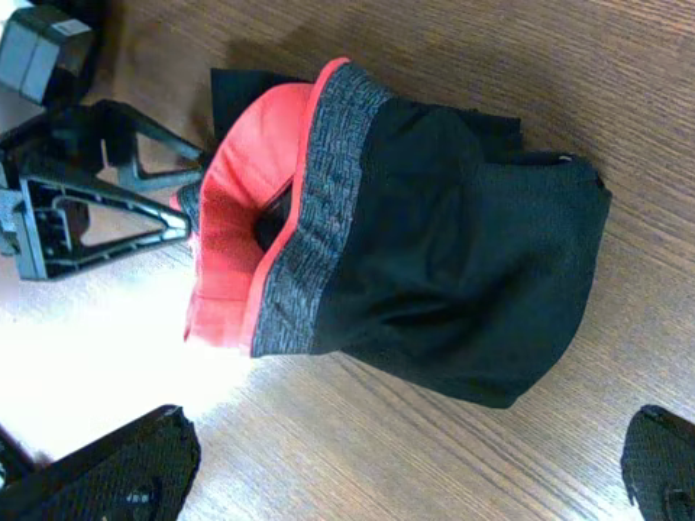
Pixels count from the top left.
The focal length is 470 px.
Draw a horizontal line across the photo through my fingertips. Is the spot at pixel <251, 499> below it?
Yes.

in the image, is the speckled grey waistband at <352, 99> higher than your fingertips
Yes.

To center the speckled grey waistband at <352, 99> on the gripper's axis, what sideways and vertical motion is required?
Left: 3.1 centimeters, up: 4.5 centimeters.

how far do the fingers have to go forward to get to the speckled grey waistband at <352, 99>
18.7 centimeters.

